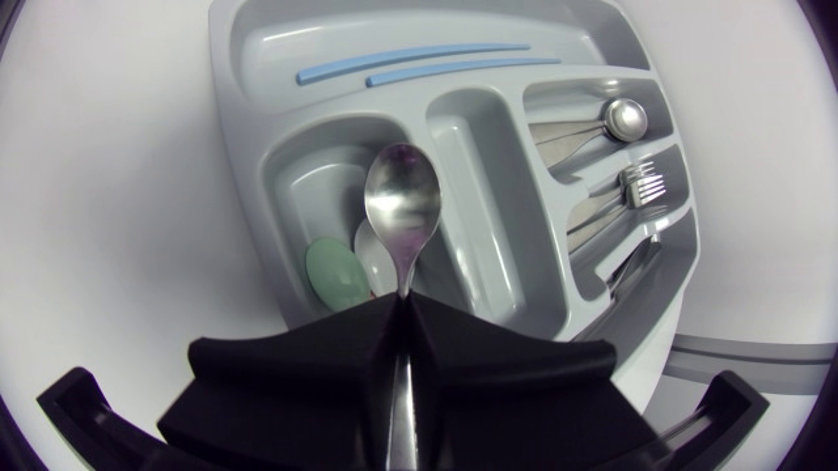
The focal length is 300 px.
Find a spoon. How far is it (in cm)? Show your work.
Pixel: (402, 202)
Edges: (373, 231), (440, 204)
Size in the image = sqrt((440 - 373)^2 + (231 - 204)^2) = 72 px
Real size: about 2.6 cm
Distance = focal length * real size / size in the image = 300 * 2.6 / 72 = 10.8 cm
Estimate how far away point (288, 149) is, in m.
0.106
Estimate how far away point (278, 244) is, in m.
0.098
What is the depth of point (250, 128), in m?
0.096
